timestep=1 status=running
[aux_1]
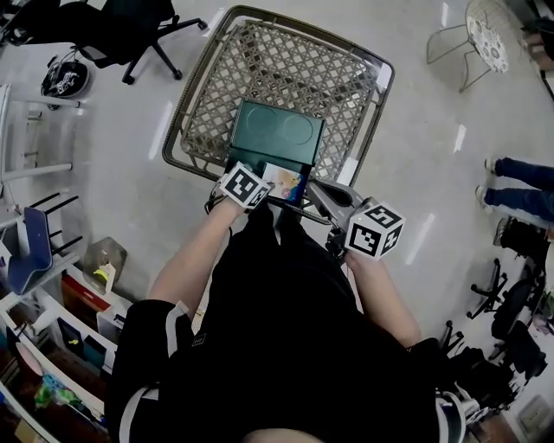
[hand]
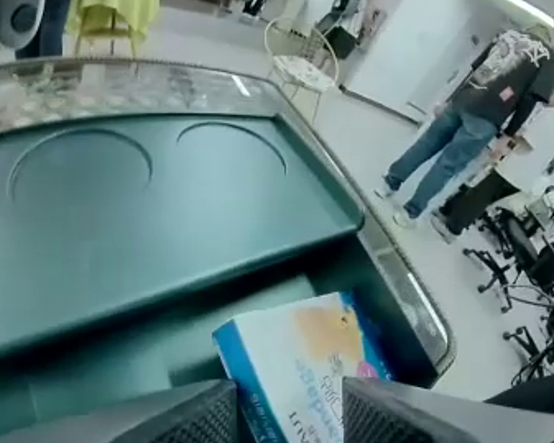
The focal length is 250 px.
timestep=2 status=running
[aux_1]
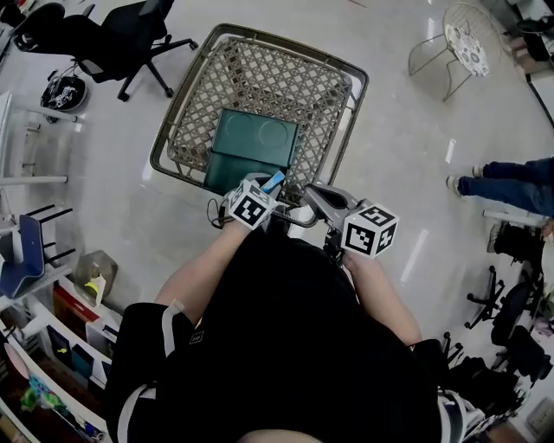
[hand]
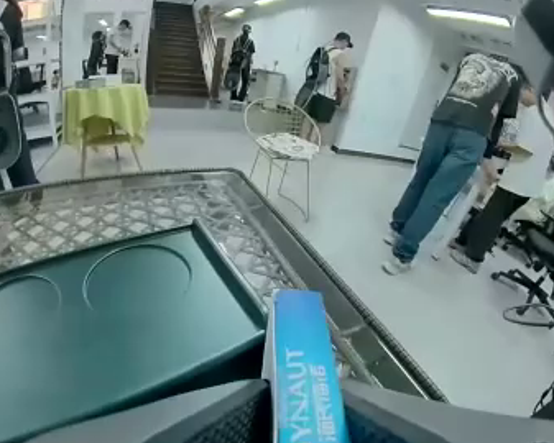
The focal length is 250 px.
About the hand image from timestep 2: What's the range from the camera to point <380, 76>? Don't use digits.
three hundred forty-two centimetres
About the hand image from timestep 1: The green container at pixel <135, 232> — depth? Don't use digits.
thirteen centimetres
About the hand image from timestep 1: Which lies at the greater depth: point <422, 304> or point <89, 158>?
point <422, 304>
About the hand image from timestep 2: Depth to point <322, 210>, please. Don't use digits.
two hundred centimetres
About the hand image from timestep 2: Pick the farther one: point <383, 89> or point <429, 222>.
point <383, 89>
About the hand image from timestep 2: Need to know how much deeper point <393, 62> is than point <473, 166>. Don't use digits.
two hundred nineteen centimetres
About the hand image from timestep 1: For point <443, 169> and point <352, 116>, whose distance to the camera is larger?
point <352, 116>
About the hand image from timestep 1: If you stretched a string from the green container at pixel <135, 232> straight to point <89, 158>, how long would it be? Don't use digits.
seven centimetres
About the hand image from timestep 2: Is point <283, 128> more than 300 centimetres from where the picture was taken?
yes
